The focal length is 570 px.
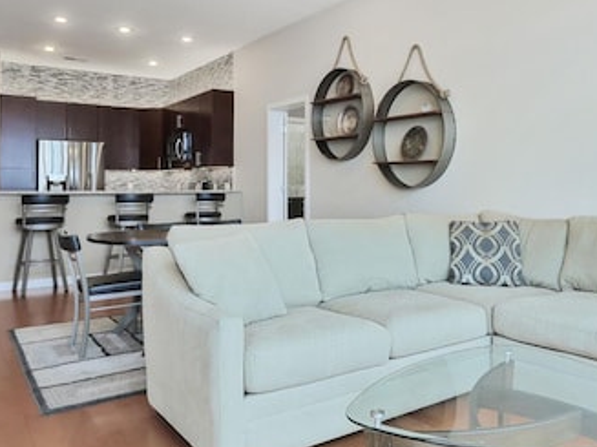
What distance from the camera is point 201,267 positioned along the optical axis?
8.56ft

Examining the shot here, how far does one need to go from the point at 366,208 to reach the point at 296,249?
229cm

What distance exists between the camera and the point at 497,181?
399 cm

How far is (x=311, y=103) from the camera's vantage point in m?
5.92

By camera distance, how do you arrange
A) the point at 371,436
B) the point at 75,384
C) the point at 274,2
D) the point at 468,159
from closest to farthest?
the point at 371,436
the point at 75,384
the point at 468,159
the point at 274,2

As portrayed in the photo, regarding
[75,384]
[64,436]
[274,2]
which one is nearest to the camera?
[64,436]

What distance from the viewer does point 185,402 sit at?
245 cm

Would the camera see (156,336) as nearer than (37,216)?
Yes

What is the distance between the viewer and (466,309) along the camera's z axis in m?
2.88

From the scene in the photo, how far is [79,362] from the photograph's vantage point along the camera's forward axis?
382 cm

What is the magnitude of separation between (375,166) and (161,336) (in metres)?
2.98

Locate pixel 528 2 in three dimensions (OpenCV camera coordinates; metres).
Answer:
(1.58, -1.52, 3.70)

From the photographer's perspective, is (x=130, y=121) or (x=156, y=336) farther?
(x=130, y=121)

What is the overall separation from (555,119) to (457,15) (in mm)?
1260

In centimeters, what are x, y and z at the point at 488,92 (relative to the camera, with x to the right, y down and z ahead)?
(140, -97, 403)

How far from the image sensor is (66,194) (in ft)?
21.5

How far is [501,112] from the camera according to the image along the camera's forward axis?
393 centimetres

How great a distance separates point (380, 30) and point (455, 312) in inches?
122

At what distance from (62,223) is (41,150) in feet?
9.38

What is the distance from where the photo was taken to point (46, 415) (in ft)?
9.89

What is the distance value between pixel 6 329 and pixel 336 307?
302 centimetres

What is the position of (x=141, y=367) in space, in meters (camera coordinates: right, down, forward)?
(-0.93, 0.87, 3.71)

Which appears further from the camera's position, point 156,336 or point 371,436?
point 156,336
